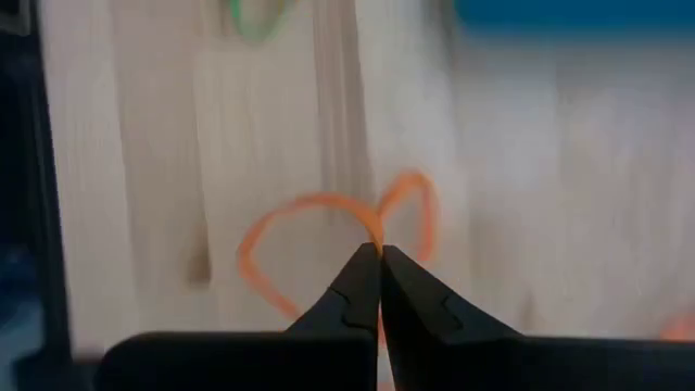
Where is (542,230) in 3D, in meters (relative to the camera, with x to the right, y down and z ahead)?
(0.096, 0.017, 0.174)

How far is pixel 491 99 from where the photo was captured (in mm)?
175

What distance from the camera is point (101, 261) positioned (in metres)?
0.20

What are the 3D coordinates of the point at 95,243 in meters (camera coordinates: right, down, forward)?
(-0.148, 0.027, 0.203)

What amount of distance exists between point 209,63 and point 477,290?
0.19 m

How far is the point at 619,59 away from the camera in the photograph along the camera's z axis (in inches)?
6.60

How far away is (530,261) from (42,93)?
28.6cm

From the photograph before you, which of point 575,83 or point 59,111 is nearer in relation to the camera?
point 575,83

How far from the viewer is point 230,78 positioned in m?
0.19

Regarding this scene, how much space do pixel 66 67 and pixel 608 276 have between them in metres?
0.31

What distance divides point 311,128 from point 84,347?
0.18 m

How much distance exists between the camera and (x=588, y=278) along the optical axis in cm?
17.2

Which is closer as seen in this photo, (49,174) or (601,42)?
(601,42)

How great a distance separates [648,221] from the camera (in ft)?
0.55

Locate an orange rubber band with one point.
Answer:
(325, 235)

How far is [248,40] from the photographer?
18.9cm

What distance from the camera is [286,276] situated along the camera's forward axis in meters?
0.19

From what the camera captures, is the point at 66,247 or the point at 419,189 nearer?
the point at 419,189
